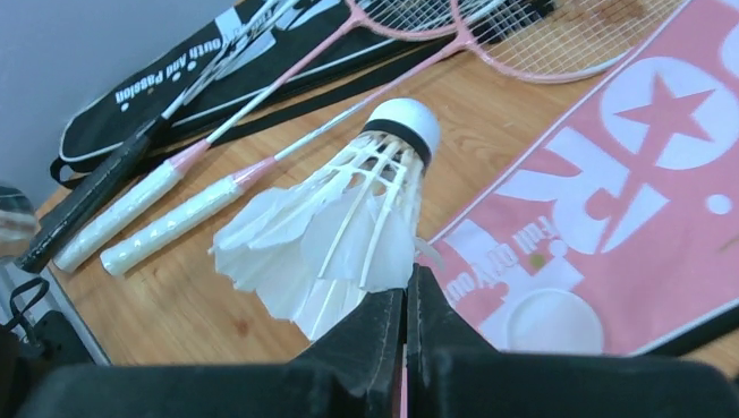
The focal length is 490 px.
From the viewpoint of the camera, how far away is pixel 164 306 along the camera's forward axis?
1.608 ft

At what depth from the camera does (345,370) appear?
0.240 ft

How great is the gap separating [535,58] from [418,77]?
0.116 metres

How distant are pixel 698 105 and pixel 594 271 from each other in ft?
0.533

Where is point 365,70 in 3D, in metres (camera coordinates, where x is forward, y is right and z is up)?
(0.521, -0.003, 0.147)

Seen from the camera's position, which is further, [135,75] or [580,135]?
[135,75]

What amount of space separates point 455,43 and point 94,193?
0.412 m

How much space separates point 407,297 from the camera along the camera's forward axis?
0.113 meters

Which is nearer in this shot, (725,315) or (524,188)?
(725,315)

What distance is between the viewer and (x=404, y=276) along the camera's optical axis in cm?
12.9

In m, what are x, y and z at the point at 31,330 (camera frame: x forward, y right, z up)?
(0.521, -0.347, -0.125)

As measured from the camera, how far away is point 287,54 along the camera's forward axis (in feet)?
1.823

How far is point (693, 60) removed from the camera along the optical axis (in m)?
0.380

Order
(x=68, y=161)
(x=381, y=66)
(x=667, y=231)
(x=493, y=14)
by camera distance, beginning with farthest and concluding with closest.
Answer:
1. (x=68, y=161)
2. (x=381, y=66)
3. (x=493, y=14)
4. (x=667, y=231)

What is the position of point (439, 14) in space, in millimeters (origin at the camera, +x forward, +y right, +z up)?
(491, 71, 198)

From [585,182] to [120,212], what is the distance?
1.503 feet

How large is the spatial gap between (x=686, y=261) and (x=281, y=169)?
0.370 m

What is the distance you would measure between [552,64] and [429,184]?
0.520 ft

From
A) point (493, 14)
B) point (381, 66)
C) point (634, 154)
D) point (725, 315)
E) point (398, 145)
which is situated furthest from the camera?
point (381, 66)

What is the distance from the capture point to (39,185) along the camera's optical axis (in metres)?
0.663

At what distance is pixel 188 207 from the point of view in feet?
1.633

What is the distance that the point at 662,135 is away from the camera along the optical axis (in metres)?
0.368
